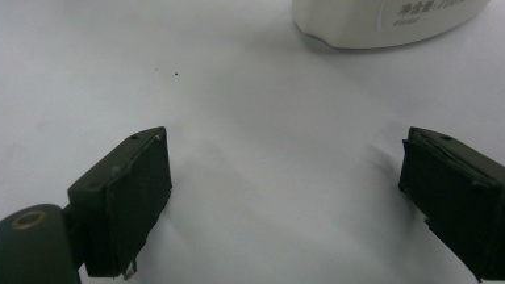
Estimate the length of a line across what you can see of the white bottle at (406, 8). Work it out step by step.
Physical span ≈ 8.6 cm
Opposite edges: (292, 8), (483, 8)
Apparent span = 483 - 292 = 191 px
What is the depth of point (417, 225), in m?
0.10
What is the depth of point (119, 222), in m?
0.06
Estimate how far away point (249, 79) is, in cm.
12.3
